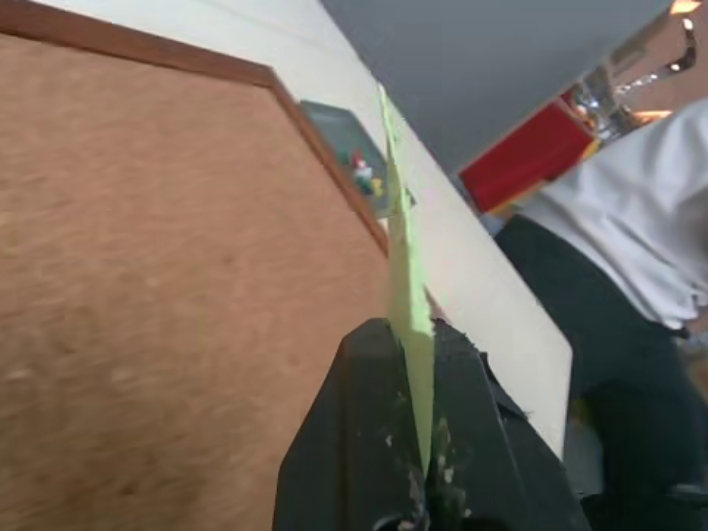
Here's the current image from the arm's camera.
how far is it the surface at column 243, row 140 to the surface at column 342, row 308 Around 3.8 in.
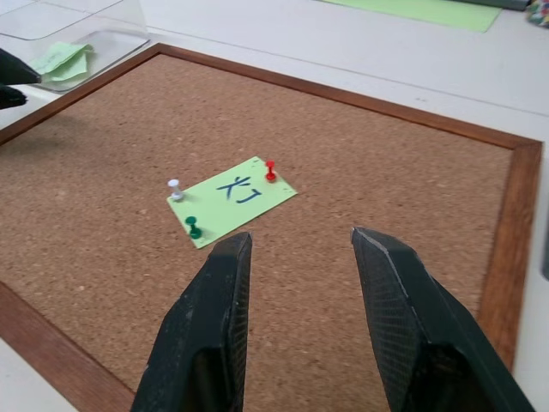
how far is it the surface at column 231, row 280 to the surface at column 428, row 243 Around 6.4 in.
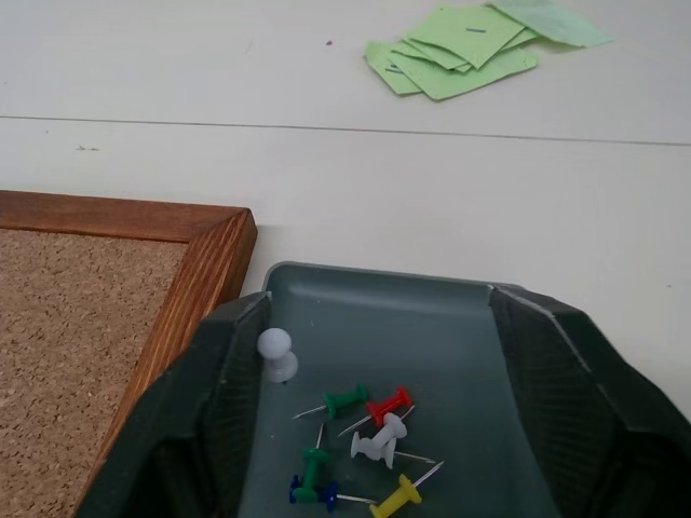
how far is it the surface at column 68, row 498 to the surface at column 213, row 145 Around 6.4 in.
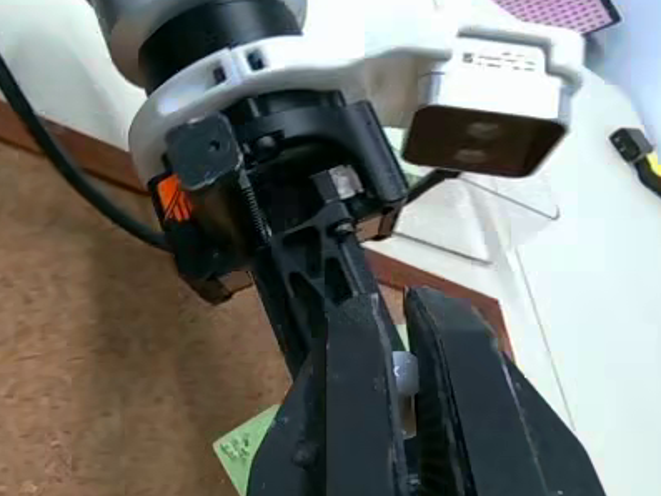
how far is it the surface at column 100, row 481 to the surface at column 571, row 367 Around 12.2 in.
